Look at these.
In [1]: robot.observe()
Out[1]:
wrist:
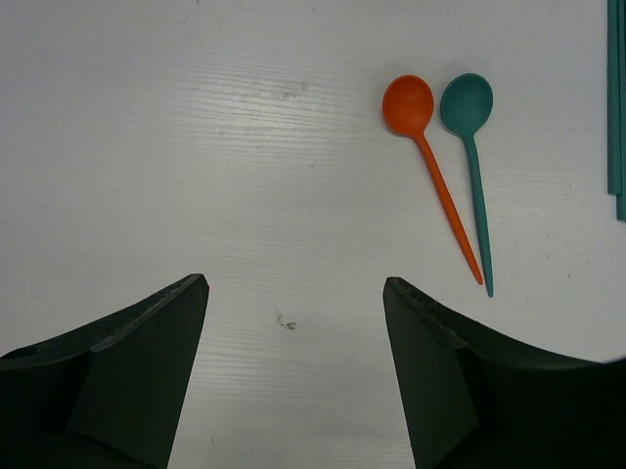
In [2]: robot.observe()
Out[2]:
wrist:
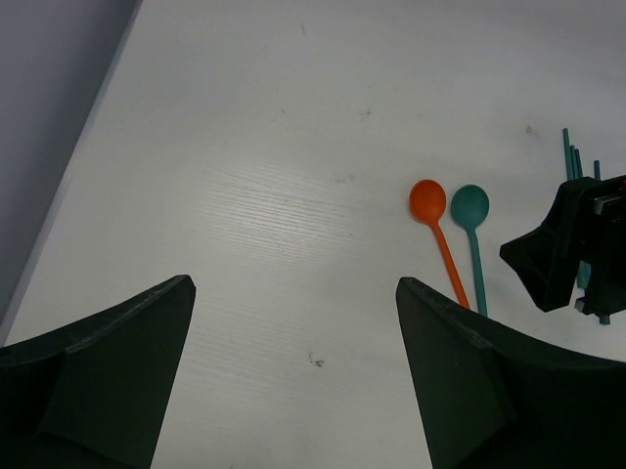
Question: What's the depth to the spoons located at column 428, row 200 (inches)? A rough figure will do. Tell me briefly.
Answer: 15 in, roughly.

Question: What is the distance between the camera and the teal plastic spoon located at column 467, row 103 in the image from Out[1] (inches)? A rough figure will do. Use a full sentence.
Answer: The teal plastic spoon located at column 467, row 103 in the image from Out[1] sits about 11 in away.

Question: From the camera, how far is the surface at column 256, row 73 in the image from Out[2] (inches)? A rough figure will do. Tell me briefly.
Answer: I'd say 17 in.

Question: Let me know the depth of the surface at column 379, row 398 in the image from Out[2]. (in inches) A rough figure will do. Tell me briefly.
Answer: About 14 in.

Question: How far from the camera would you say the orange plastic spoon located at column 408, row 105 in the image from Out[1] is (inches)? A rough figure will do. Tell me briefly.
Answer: It's about 11 in away.

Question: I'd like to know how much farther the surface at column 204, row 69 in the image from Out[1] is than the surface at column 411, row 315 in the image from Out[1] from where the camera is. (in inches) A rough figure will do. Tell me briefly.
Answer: 7 in farther.

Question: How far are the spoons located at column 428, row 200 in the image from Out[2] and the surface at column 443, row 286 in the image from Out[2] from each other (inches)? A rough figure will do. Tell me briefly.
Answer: About 3 in.

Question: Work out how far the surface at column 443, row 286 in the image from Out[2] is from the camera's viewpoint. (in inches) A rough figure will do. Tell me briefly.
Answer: 15 in or so.

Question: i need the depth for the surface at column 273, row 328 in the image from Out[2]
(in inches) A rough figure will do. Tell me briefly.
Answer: Its depth is about 14 in.

